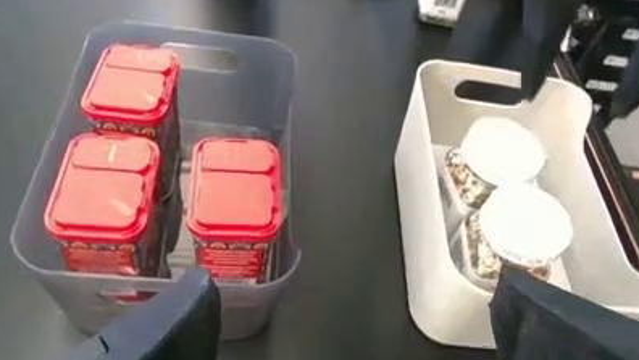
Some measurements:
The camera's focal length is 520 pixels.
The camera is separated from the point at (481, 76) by forty-one centimetres.
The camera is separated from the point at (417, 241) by thirty-four centimetres.
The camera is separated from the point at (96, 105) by thirty centimetres.
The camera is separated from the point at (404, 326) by thirty-four centimetres.
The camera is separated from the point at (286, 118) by thirty-nine centimetres.
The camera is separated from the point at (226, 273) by twenty-eight centimetres.
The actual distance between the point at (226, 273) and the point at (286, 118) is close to fifteen centimetres.
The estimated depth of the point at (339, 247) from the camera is thirty-seven centimetres.
